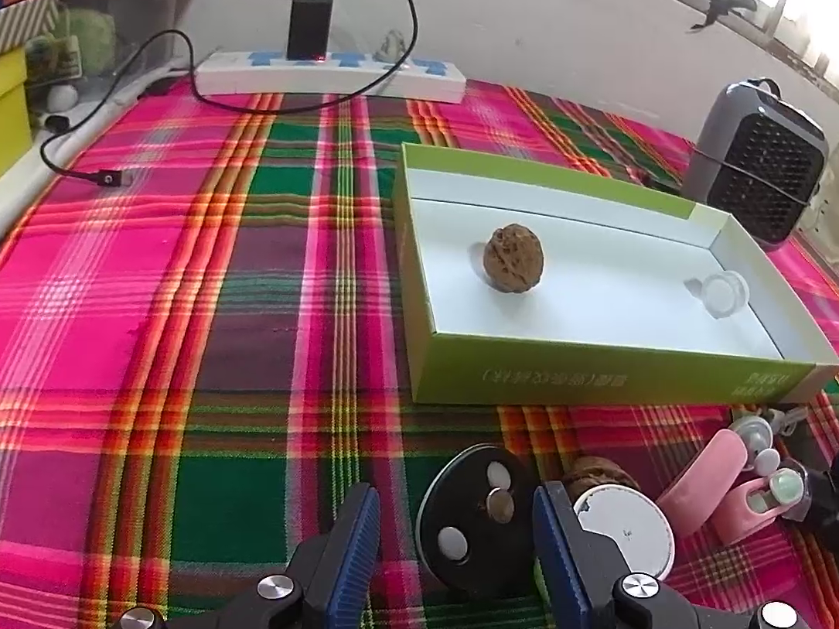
### If the grey heater were picked up and set down at the plaid cloth seen at x=165, y=383, which way would it have moved across the image: left or right?
1. right 2. left
2

### The walnut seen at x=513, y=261 wider than 4 centimetres?
1. No 2. Yes
1

### On screen, relative to the grey heater, is the walnut up or down?
1. down 2. up
1

### Does the green box seen at x=612, y=324 appear to the left or to the right of the grey heater in the frame?
1. right 2. left
2

### Is the plaid cloth seen at x=165, y=383 supposed to come closer to the camera or go farther from the camera to get to the green box seen at x=612, y=324?
1. farther 2. closer
1

### Versus the walnut, is the grey heater further right or further left in the image?
1. right 2. left
1

